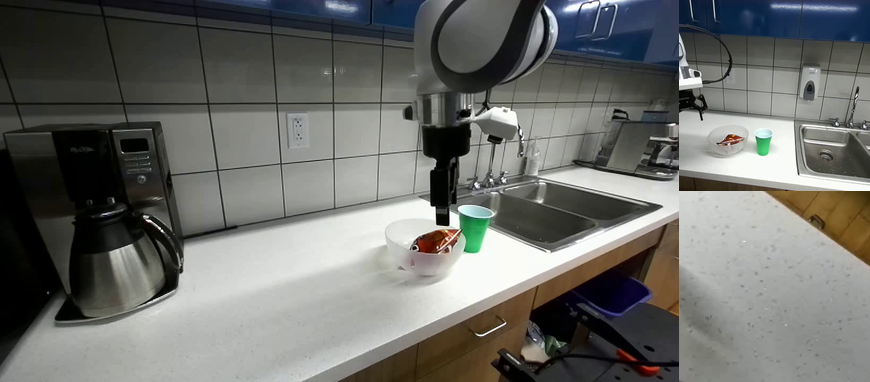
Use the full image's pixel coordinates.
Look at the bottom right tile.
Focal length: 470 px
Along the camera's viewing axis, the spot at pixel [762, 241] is 37.5 cm out.
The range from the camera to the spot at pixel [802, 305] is 39.3 cm.
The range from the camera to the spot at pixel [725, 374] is 40.8 cm.
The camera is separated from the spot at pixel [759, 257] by 38.0 cm.
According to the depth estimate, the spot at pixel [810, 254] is 38.1 cm from the camera.
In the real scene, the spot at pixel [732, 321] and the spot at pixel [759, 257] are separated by 6.0 cm, point to point.
